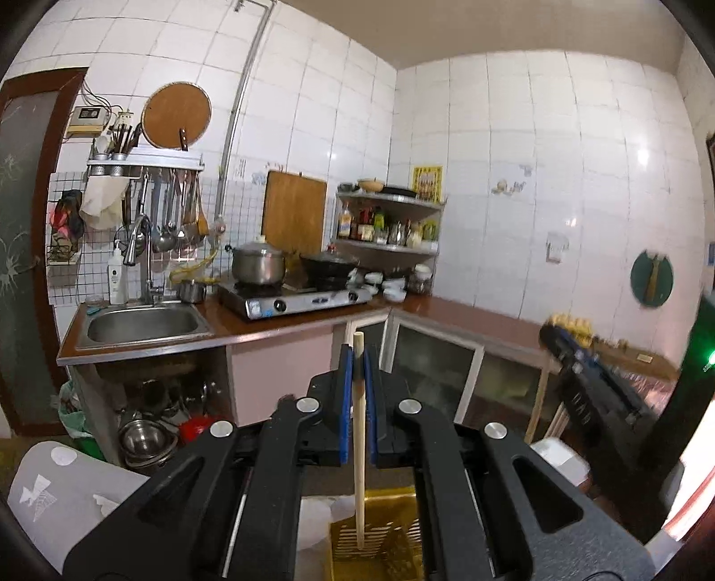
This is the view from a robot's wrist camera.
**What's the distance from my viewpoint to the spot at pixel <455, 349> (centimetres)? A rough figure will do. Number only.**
127

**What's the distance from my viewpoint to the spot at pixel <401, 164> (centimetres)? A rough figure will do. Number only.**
208

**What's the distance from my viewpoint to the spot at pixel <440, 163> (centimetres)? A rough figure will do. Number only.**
184

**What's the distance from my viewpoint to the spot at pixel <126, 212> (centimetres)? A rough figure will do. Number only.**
87

